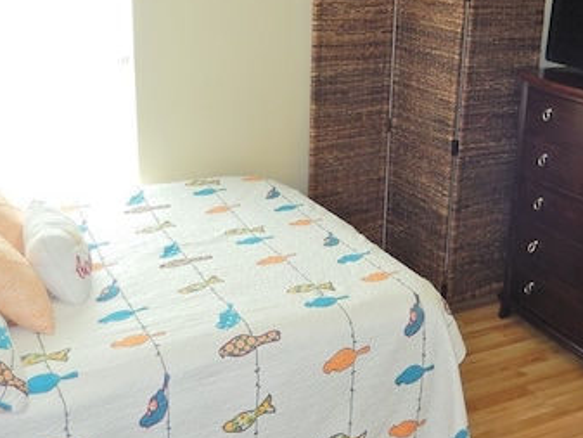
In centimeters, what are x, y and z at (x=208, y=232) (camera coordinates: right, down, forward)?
(-30, 5, 291)

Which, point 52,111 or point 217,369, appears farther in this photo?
point 52,111

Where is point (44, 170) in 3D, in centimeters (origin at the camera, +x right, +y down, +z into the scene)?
(-99, -20, 328)

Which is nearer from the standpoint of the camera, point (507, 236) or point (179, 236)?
point (179, 236)

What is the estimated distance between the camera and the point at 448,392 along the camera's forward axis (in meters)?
2.43

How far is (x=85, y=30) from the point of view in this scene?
318cm

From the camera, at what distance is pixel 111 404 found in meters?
2.02

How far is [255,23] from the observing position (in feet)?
11.2

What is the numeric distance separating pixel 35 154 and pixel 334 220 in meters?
1.23

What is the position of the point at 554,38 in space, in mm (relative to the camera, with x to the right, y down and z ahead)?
(1124, -766, 3227)

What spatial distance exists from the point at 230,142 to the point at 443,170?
96cm

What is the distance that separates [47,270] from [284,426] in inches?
31.4

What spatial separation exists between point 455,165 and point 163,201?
124 cm

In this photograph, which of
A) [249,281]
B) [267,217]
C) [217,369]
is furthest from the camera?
[267,217]

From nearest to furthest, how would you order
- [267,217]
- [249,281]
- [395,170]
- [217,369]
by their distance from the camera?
[217,369]
[249,281]
[267,217]
[395,170]

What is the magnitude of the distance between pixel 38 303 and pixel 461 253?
194 cm

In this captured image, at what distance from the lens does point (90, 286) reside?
8.07 feet

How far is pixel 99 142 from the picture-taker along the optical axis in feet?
11.0

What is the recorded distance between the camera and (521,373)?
3.15 m

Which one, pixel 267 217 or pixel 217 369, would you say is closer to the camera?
pixel 217 369

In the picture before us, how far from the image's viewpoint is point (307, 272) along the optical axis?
2555 millimetres

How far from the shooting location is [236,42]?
341 cm

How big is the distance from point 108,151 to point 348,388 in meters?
1.62
